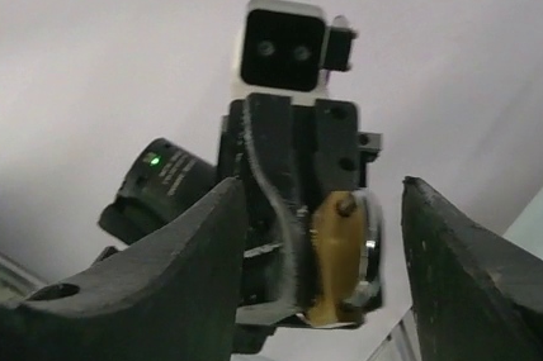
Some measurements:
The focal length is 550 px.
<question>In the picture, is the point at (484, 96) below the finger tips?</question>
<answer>no</answer>
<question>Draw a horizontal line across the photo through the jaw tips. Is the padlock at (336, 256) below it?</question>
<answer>yes</answer>
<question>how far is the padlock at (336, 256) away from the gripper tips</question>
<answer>1.9 cm</answer>
